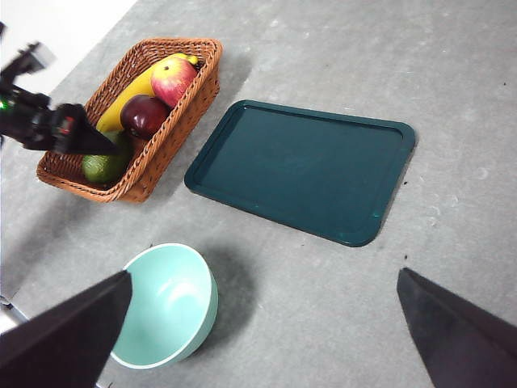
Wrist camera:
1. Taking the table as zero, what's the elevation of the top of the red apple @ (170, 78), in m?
0.079 m
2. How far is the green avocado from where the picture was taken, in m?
0.490 m
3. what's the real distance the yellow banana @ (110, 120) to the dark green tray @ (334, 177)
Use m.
0.347 m
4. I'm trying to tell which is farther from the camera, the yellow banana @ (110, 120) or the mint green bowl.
the yellow banana
